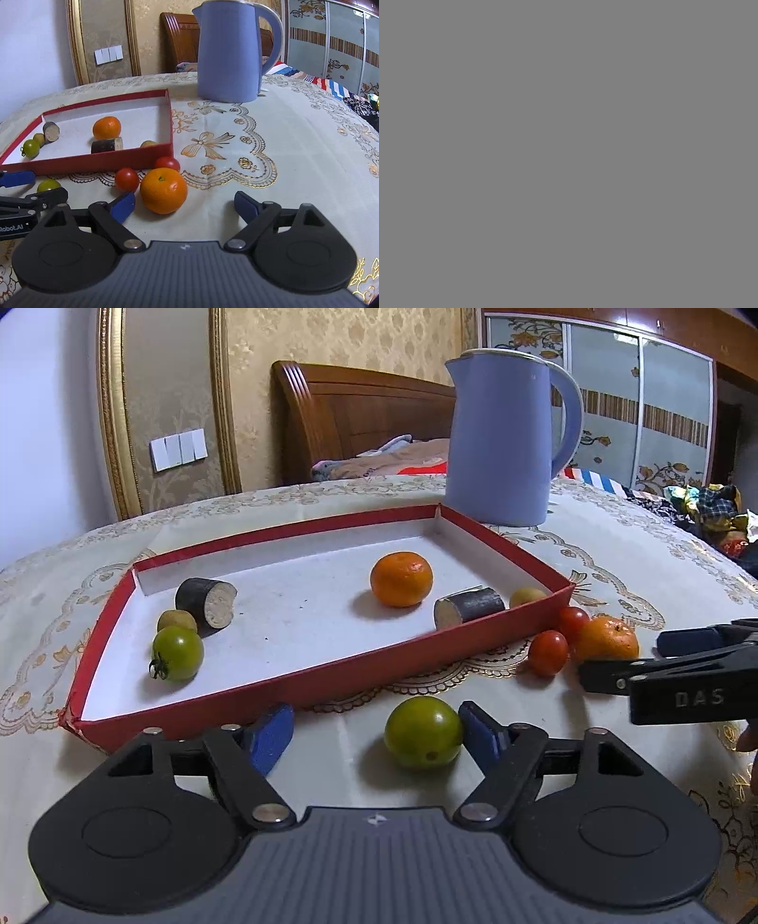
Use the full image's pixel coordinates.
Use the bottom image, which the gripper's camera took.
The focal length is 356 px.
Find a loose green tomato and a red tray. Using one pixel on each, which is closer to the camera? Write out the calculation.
Loose green tomato: pixel (423, 738), depth ≈ 13.1 cm
Red tray: pixel (303, 682), depth ≈ 16.3 cm
Comparison: 13.1 < 16.3
Answer: loose green tomato
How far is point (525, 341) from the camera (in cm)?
245.9
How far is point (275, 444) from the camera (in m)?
1.132
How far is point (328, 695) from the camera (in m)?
0.178
